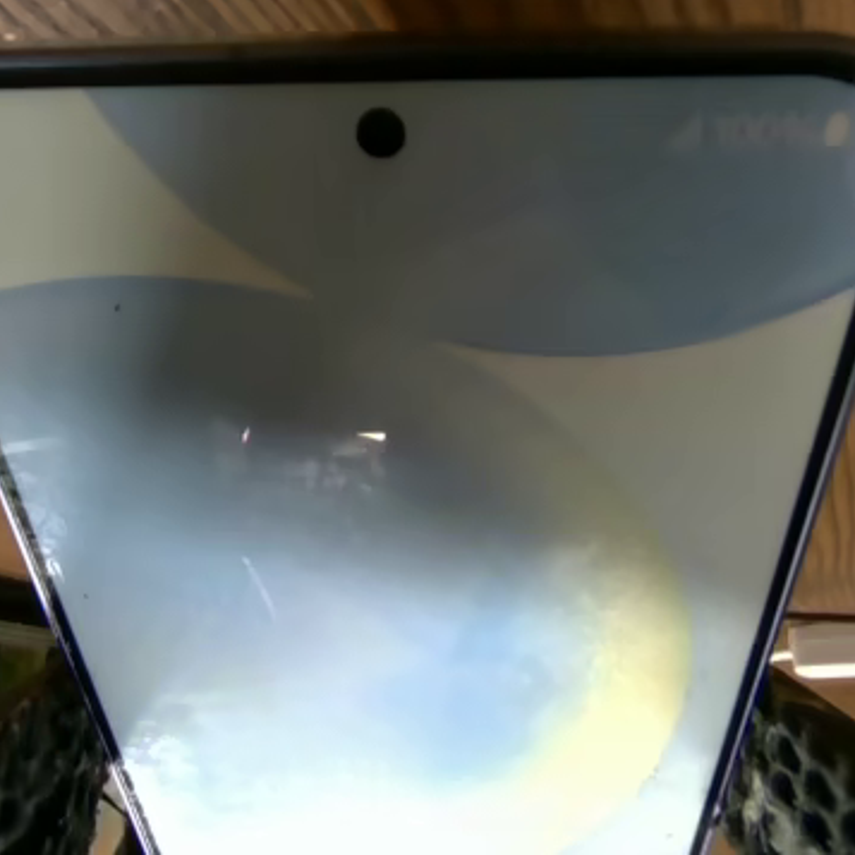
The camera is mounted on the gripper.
Prompt: How much should the claw move across and up or down to aim at the phone located at <405, 307>, in millimeters?
Response: Left: 1 mm, up: 55 mm.

Prompt: What's the camera's distance to the phone located at <405, 307>, in millimeters?
Response: 58 mm.

